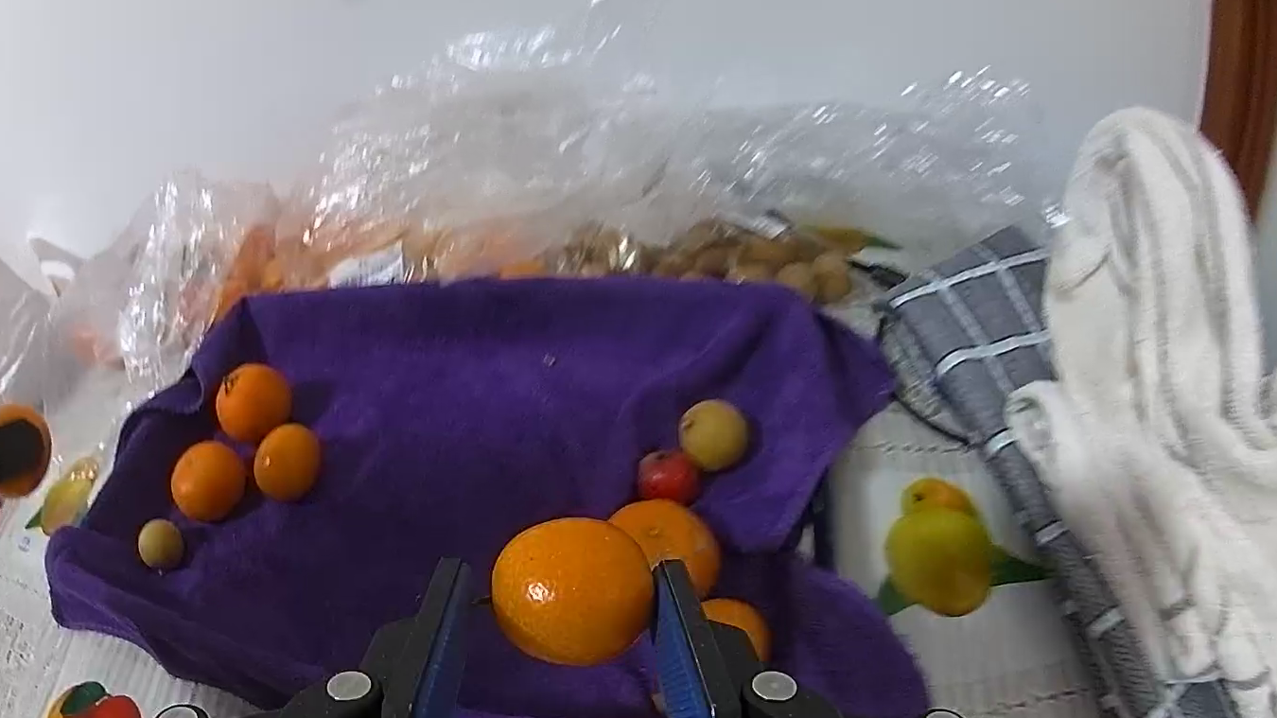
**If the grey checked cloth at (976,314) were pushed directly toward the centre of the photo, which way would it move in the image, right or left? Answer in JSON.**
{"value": "left"}

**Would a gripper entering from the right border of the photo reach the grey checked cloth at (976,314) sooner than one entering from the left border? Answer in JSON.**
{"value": "yes"}

